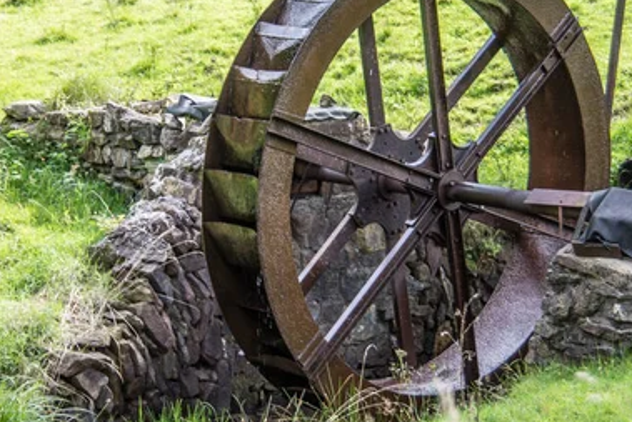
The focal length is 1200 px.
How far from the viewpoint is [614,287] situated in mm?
6650

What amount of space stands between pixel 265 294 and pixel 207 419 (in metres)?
1.01

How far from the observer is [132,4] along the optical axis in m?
15.6

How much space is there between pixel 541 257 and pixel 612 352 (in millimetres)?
2027

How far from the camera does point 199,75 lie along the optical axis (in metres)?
12.9

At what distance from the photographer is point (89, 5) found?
15.8 metres

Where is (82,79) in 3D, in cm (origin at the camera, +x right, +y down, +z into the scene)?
(-228, -129, 1178)

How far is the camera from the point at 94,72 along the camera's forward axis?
42.4 feet

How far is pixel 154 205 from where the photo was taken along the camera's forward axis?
839 centimetres

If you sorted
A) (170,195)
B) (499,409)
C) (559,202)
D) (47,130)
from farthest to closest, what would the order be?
(47,130)
(170,195)
(559,202)
(499,409)

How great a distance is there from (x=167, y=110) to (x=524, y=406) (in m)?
5.52

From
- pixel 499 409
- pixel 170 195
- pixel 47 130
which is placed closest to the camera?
pixel 499 409

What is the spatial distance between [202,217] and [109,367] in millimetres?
1036

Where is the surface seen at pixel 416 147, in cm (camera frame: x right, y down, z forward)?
(65, -41, 785)

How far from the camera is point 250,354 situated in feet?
23.7

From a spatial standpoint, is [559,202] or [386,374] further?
[386,374]

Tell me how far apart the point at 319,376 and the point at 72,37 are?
864cm

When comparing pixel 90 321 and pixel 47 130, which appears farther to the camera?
pixel 47 130

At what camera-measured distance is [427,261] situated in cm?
910

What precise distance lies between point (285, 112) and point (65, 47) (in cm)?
800

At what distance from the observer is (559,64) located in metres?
8.20

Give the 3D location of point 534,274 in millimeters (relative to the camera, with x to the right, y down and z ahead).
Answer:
(1544, 448, 8488)

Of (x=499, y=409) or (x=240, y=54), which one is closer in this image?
(x=499, y=409)
